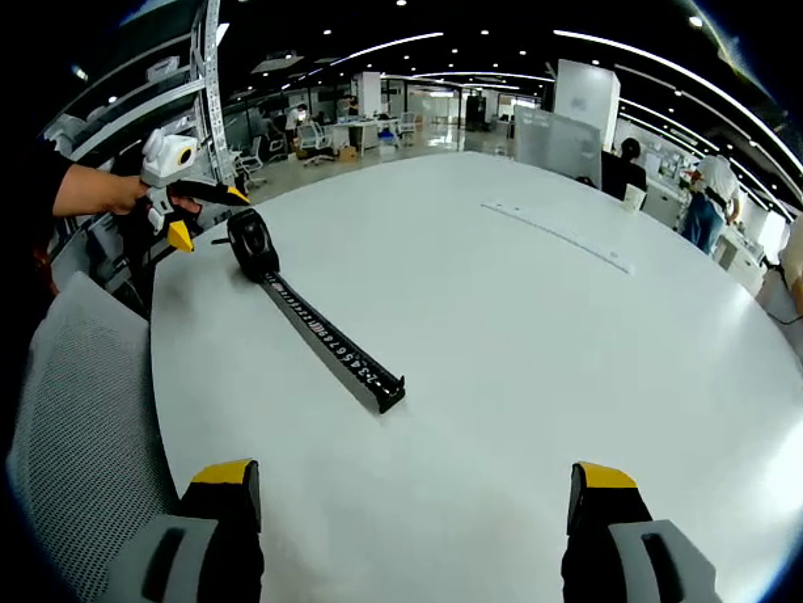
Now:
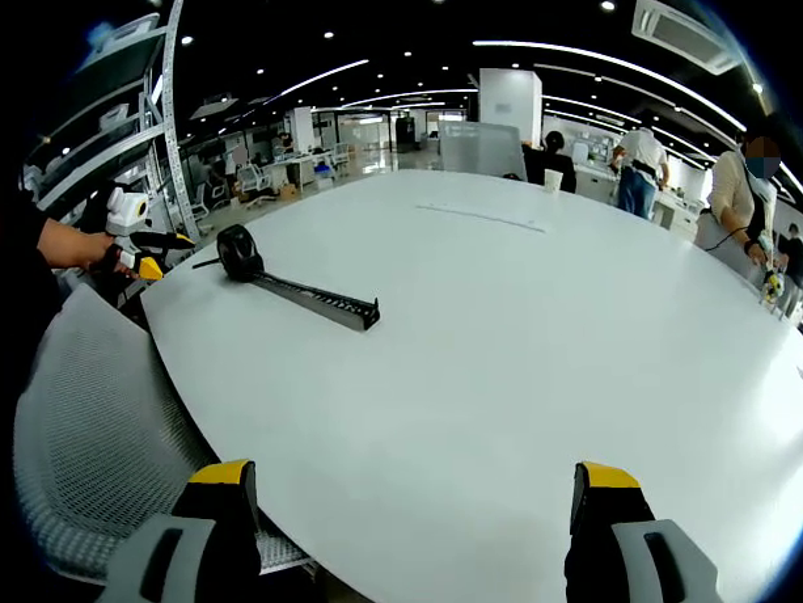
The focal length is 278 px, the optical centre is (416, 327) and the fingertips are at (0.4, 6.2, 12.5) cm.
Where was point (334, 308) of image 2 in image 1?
[345, 368]
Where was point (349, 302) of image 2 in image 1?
[367, 363]
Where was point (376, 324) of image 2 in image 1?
[397, 405]
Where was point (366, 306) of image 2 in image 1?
[388, 379]
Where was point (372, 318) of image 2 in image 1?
[392, 399]
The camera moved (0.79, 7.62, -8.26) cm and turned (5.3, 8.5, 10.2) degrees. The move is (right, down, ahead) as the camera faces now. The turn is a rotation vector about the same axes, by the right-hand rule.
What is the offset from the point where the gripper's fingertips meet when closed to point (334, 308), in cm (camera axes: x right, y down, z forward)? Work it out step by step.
Same point in image 1: (345, 368)
Lens distortion: small
Without the rotation = (345, 368) rotated by (-5.3, -8.5, -10.2) degrees = (309, 414)
Parallax in y = 414 − 308 = 106 px
Pixels from centre = 414 − 327 = 87 px
Depth = (focal length × move down − pixels from centre × move ahead) / parallax = (278 × 7.62 − 87 × (-8.26)) / 106 = (2118.36 − (-718.62)) / 106 = 2836.98 / 106 = 26.8 cm
Right of the camera ≈ -8.1 cm
Down from the camera ≈ -1.9 cm
Offset = (right, down, depth) − fingertips = (-8.1, -1.9, 26.8) − (0.4, 6.2, 12.5) = (-8.5, -8.1, 14.3) cm
If I closed now, would that point be between the fingertips? no
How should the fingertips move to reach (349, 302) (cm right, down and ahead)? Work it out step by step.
Same point in image 1: (367, 363)
Lens distortion: small
Without the rotation = (367, 363) rotated by (-5.3, -8.5, -10.2) degrees = (332, 404)
Parallax in y = 404 − 302 = 102 px
Pixels from centre = 404 − 327 = 77 px
Depth = (focal length × move down − pixels from centre × move ahead) / parallax = (278 × 7.62 − 77 × (-8.26)) / 102 = (2118.36 − (-636.02)) / 102 = 2754.38 / 102 = 27.0 cm
Right of the camera ≈ -6.7 cm
Down from the camera ≈ -2.6 cm
Offset = (right, down, depth) − fingertips = (-6.7, -2.6, 27.0) − (0.4, 6.2, 12.5) = (-7.1, -8.8, 14.5) cm
If I closed now, would that point be between the fingertips? no
